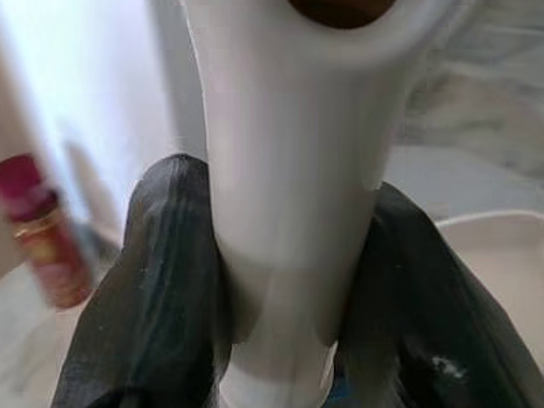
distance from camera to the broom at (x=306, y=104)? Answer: 2.2 inches.
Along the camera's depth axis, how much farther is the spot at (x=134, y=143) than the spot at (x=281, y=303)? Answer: 30.9 inches.
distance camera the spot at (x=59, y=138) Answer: 39.8 inches.
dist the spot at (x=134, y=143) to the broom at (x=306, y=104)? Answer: 33.0 inches.
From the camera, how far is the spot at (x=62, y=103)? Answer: 36.3 inches.
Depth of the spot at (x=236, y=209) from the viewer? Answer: 2.7 inches.
